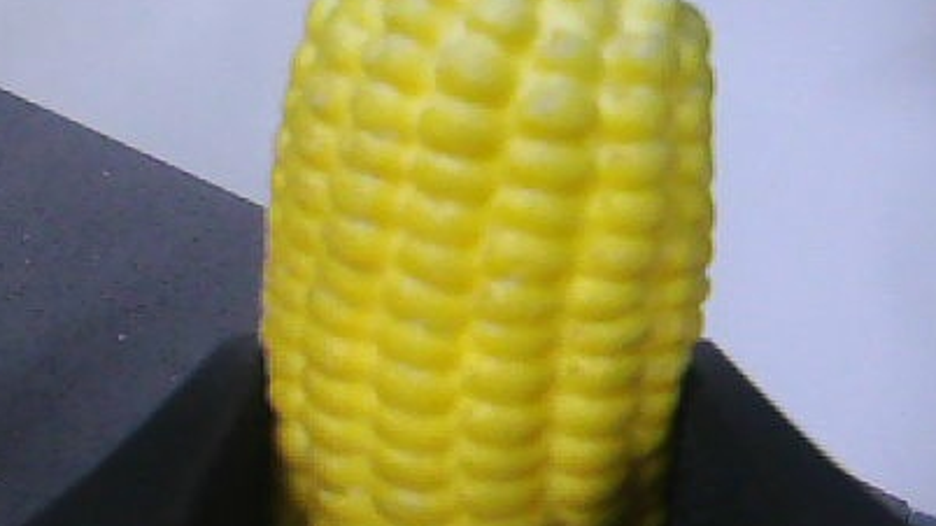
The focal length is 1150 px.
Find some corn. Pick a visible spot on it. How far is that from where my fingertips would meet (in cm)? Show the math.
Where the fingertips would meet: pixel (480, 412), depth ≈ 12.0 cm
Corn: pixel (490, 250), depth ≈ 9.1 cm
Forward = object depth - fingertip depth = 9.1 - 12.0 = -2.9 cm
Right of the fingertips ≈ 0.1 cm
Down from the fingertips ≈ -2.0 cm
Distance = √(forward² + right² + down²) = √((-2.9)² + 0.1² + (-2.0)²) = 3.5 cm
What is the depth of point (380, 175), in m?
0.09
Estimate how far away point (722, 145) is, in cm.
63.8
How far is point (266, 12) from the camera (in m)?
0.77
